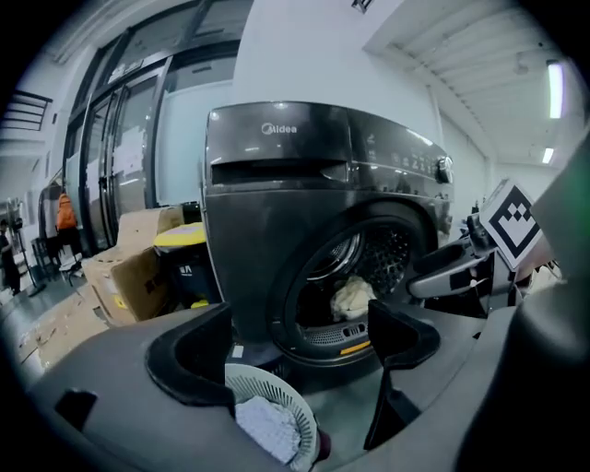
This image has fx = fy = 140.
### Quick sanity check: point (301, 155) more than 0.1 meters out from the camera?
Yes.

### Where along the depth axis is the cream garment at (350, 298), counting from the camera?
0.436 meters.

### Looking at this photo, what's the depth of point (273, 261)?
0.201 meters.

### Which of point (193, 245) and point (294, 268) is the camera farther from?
Point (193, 245).

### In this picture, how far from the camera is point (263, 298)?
0.217 meters.

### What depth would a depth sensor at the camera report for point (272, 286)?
0.213 meters.

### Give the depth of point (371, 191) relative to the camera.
0.194 meters.

